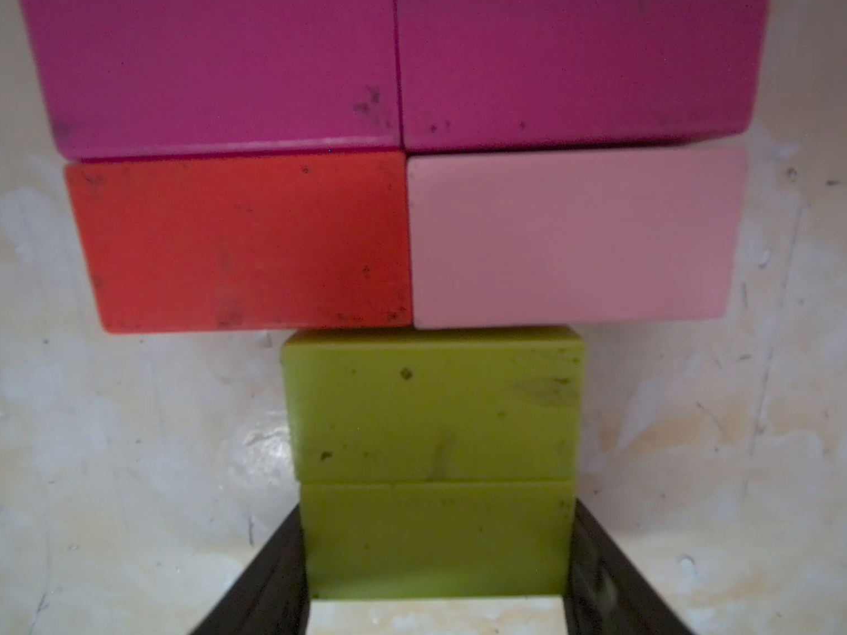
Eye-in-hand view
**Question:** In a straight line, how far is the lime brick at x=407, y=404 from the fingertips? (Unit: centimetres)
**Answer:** 3.8 cm.

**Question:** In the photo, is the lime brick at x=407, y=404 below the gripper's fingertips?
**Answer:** No.

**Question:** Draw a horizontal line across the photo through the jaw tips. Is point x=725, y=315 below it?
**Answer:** No.

